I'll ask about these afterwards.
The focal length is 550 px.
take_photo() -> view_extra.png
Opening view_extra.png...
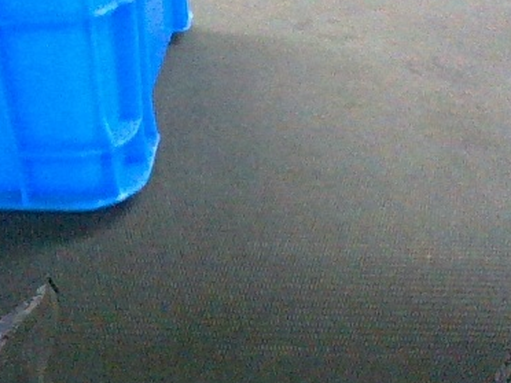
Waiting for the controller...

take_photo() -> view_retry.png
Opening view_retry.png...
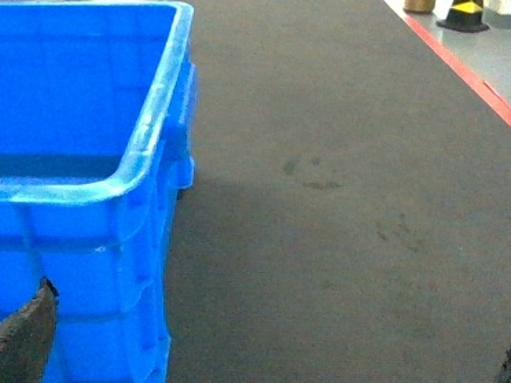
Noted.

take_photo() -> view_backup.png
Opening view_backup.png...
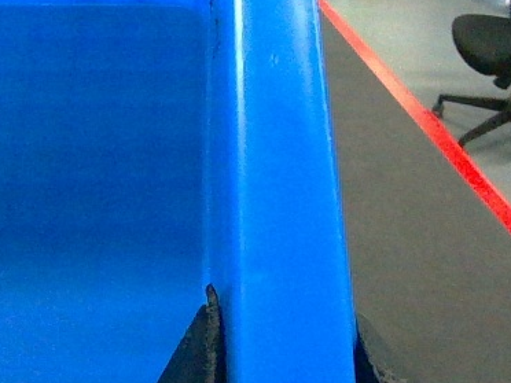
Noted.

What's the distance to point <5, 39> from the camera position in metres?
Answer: In this image, the depth of point <5, 39> is roughly 0.26 m.
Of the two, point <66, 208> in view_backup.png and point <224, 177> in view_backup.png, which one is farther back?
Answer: Between point <66, 208> in view_backup.png and point <224, 177> in view_backup.png, the greater distance from the camera belongs to point <66, 208> in view_backup.png.
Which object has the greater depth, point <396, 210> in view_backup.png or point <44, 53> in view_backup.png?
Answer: Between point <44, 53> in view_backup.png and point <396, 210> in view_backup.png, the one that lies farther from the camera is point <396, 210> in view_backup.png.
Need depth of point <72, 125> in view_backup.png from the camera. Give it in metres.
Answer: The distance from the camera to point <72, 125> in view_backup.png is 0.24 m.
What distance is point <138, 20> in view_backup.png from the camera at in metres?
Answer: From where the picture was taken, point <138, 20> in view_backup.png is about 0.27 m away.
